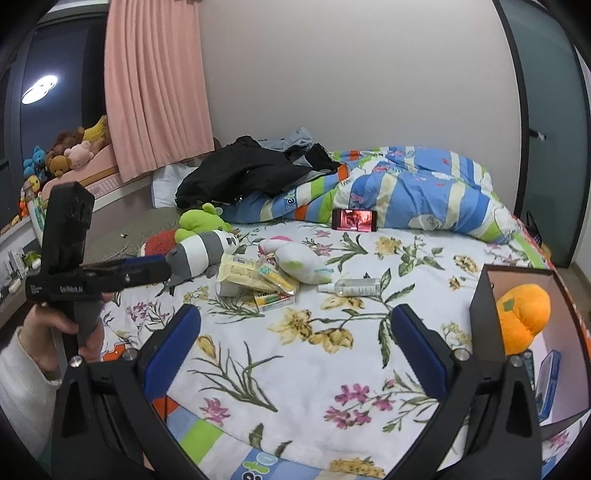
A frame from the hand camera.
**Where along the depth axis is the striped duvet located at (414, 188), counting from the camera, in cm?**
~64.6 centimeters

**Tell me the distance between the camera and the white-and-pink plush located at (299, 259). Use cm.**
~47.2 centimeters

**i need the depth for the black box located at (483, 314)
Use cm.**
~27.6 centimeters

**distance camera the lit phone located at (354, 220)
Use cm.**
~76.3 centimeters

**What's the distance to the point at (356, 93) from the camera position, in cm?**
~109.1 centimeters

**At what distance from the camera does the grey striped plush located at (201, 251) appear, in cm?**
~61.3 centimeters

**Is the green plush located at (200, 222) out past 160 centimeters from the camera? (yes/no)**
No

